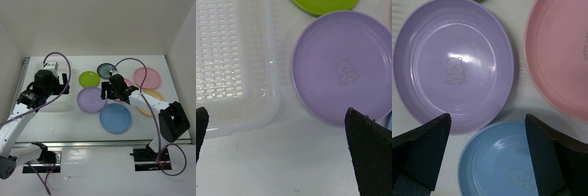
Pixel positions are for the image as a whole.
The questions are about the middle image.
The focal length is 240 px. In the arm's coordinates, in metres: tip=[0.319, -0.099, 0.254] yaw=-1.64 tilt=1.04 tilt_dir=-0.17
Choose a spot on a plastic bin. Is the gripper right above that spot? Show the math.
Plastic bin: at (266, 59)
Spot straight below the gripper: (260, 115)
Offset right in the picture ≈ 0.006 m
Offset up in the picture ≈ 0.071 m
Picture right, in the arm's axes = (cos(yaw), sin(yaw)) = (cos(-1.64), sin(-1.64)) = (-0.069, -0.998)
Picture up, in the arm's axes = (-sin(yaw), cos(yaw)) = (0.998, -0.069)
Move = offset right × picture right + offset up × picture up = 0.006 × (-0.069, -0.998) + 0.071 × (0.998, -0.069) = (0.070, -0.011) m
New position = tip + move = (0.319, -0.099) + (0.070, -0.011) = (0.389, -0.110) m
Length of the move = √(0.070² + (-0.011)²) = 0.071 m
Lined up (within 0.02 m)? 0.071 ≥ 0.02, so no
